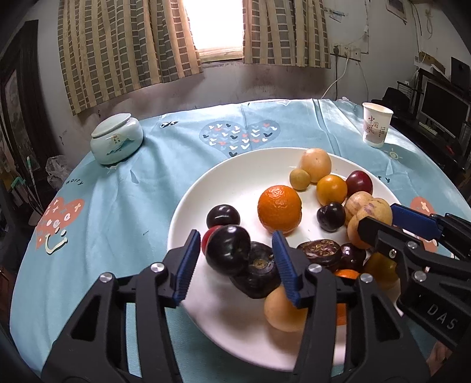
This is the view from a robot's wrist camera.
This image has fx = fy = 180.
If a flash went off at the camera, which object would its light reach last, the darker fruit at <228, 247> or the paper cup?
The paper cup
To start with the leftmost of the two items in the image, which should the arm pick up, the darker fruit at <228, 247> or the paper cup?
The darker fruit
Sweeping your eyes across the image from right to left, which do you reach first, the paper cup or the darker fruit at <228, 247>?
The paper cup
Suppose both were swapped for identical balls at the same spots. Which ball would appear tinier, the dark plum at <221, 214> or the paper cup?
The paper cup
